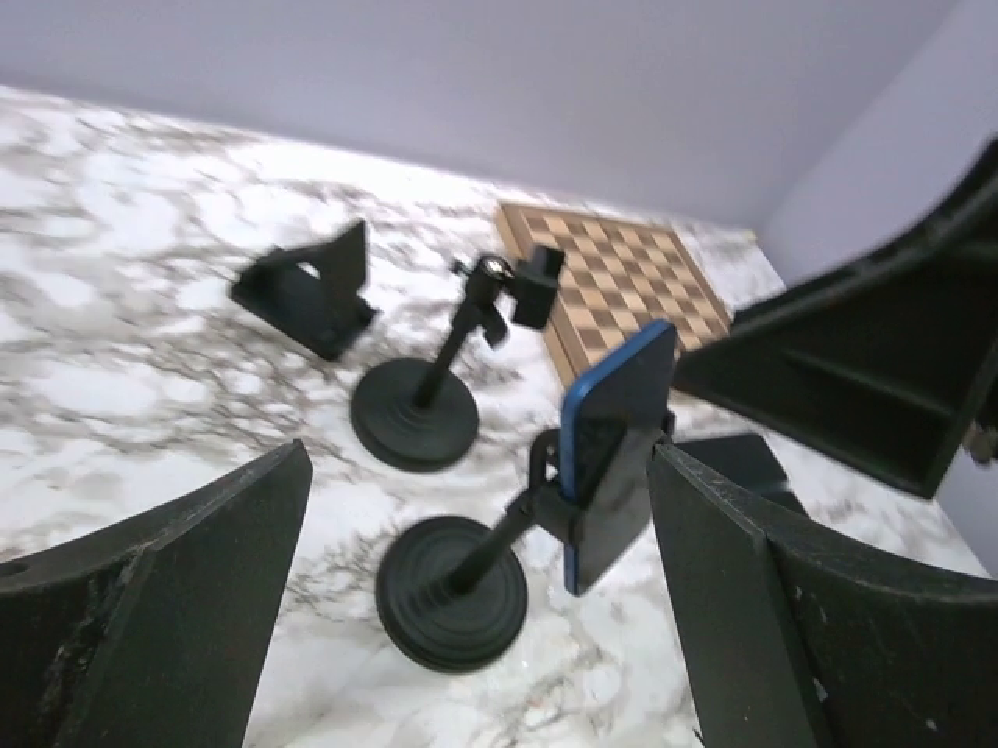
the black phone stand @ (452,592) left-right relation to gripper - left
axial distance tip to the black phone stand @ (452,592) - 0.080 m
